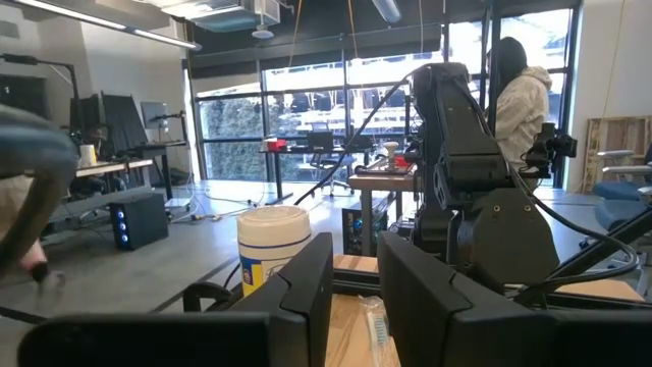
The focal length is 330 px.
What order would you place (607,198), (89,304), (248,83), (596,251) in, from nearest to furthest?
(596,251) → (89,304) → (607,198) → (248,83)

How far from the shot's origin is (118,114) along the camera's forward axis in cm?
380.2

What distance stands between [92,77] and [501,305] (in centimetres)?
558.9

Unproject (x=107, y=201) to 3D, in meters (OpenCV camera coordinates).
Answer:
(-2.149, 0.142, 3.189)

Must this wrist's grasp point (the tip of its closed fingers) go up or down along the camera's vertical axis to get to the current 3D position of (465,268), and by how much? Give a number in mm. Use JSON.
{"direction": "down", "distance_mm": 55}

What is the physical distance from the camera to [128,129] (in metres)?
3.86

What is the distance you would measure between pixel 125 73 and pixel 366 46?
3.49 m

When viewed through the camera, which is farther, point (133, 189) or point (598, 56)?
point (598, 56)

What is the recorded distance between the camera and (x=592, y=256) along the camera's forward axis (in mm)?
510

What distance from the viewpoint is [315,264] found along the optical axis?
0.08 m

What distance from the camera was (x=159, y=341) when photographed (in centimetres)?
3.5

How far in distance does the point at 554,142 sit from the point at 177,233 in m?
3.56

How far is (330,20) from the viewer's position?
472.0cm

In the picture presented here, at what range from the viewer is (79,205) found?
300.3cm

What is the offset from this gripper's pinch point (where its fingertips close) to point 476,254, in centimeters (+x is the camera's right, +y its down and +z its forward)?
(11.1, 3.6, 15.9)

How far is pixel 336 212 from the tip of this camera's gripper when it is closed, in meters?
3.92

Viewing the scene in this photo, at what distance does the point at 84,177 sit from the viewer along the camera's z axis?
313.6 centimetres

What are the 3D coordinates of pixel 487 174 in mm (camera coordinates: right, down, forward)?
(167, -12, 344)

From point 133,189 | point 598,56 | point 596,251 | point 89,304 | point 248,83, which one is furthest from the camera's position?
point 248,83

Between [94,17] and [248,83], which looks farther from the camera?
[248,83]

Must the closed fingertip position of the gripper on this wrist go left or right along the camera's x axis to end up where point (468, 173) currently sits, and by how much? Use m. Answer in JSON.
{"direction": "right", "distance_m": 0.137}

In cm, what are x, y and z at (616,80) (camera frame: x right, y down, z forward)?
(346.1, -127.8, 391.3)

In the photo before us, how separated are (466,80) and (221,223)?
3.88 m

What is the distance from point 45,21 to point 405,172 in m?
5.36

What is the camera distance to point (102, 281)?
260.3cm

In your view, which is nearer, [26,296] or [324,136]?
[26,296]

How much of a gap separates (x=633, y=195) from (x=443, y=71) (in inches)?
104.31
